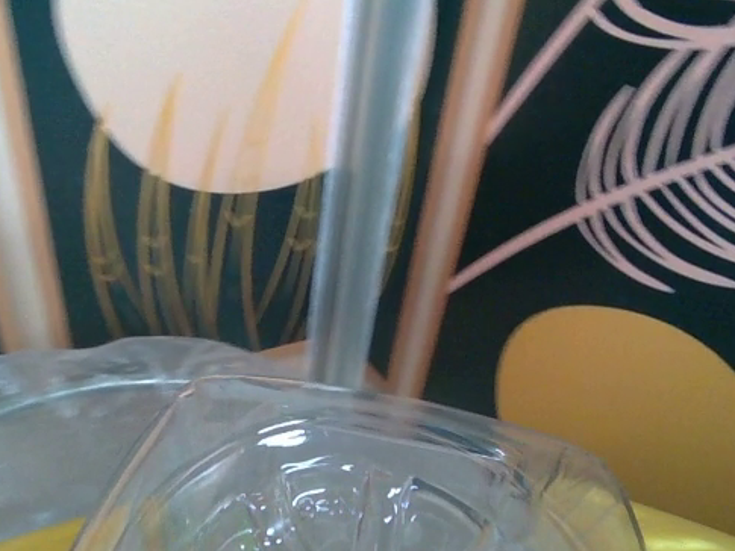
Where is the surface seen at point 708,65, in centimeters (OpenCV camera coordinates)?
(14.9, -9.2, 27.6)

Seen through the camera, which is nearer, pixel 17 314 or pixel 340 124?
pixel 17 314

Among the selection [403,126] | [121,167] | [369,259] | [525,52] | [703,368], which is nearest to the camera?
[703,368]

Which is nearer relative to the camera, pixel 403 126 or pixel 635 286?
pixel 635 286

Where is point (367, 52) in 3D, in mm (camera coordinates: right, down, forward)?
(-1, -156, 428)

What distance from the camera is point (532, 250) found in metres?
0.377

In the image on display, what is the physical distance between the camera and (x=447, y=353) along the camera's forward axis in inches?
18.22

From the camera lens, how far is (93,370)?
0.255 metres

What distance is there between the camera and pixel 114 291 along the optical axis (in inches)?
16.86

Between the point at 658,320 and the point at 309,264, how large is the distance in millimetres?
288

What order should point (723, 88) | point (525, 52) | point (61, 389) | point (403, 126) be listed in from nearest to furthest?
1. point (61, 389)
2. point (723, 88)
3. point (525, 52)
4. point (403, 126)

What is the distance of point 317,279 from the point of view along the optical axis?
530mm

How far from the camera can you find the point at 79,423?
250 millimetres

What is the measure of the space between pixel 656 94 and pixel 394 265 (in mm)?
245

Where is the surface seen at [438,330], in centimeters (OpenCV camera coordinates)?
(5.5, 4.3, 46.8)

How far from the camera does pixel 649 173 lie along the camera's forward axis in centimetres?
30.7

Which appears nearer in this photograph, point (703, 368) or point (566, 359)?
point (703, 368)

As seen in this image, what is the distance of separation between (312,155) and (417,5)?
12.8cm

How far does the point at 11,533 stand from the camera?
0.813 feet

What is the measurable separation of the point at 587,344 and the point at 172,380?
0.771 feet

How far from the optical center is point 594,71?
0.320m

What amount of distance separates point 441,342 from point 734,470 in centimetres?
21.4

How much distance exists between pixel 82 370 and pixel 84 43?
19.7 centimetres
